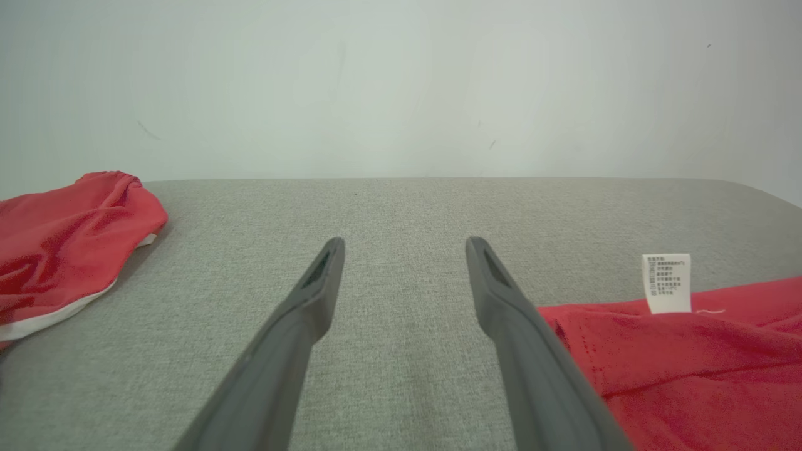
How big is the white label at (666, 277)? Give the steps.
Actual span ~ 3.1 cm
Edge pixels: (666, 254), (667, 312)
Span in the image = sqrt((667 - 666)**2 + (312 - 254)**2) = 58 px
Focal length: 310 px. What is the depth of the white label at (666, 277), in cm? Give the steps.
Depth = focal length * actual span / span in the image = 310 * 3.1 / 58 = 16.6 cm
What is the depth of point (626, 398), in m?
0.141
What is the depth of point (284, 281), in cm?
20.5
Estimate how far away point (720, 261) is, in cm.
24.9
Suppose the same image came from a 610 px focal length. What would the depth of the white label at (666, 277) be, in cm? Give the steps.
Depth = focal length * actual span / span in the image = 610 * 3.1 / 58 = 32.6 cm
